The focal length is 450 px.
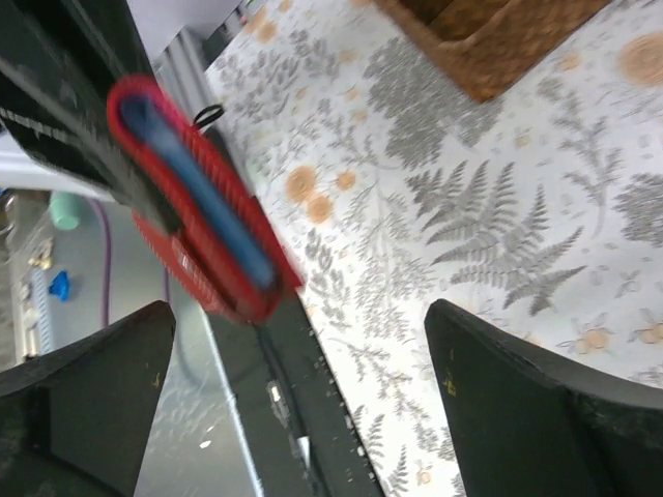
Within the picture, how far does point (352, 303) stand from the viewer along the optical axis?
415 millimetres

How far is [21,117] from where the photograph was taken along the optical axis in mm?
154

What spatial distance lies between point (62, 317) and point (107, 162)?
678 mm

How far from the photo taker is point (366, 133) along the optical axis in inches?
17.45

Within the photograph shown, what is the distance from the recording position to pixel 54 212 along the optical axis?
2.254 ft

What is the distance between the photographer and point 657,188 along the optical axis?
30.8 centimetres

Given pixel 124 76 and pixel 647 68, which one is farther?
pixel 647 68

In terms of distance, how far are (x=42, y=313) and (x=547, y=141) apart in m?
0.783

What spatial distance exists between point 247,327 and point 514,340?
0.396 meters

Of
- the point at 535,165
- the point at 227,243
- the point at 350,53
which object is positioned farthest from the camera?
the point at 350,53

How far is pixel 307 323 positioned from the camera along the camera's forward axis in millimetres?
437

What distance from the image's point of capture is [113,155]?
0.448 feet

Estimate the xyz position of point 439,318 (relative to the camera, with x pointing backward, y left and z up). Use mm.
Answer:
(-138, -32, -21)

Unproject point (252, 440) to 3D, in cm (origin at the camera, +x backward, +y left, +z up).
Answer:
(-44.1, 8.0, -19.2)

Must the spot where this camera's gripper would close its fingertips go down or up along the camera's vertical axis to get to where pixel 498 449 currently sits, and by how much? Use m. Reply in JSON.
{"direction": "down", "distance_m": 0.023}

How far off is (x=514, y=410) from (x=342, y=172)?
376 mm

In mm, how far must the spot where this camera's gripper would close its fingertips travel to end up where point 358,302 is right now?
267

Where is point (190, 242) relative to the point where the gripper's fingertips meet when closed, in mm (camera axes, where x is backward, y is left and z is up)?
(-1, 37, 22)

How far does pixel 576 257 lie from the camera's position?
325mm

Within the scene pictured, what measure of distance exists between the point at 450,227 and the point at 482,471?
0.947 ft

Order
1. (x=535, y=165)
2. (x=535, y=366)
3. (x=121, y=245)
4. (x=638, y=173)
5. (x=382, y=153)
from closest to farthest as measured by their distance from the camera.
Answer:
1. (x=535, y=366)
2. (x=638, y=173)
3. (x=535, y=165)
4. (x=382, y=153)
5. (x=121, y=245)

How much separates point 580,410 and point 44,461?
87mm

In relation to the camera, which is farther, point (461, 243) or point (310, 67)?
point (310, 67)

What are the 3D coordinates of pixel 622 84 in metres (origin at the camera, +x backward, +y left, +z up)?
(-0.332, -0.206, 0.117)

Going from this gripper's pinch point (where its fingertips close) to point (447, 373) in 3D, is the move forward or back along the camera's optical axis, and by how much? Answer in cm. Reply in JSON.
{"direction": "back", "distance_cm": 1.8}

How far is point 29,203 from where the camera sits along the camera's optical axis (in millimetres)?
758

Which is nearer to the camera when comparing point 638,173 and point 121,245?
point 638,173
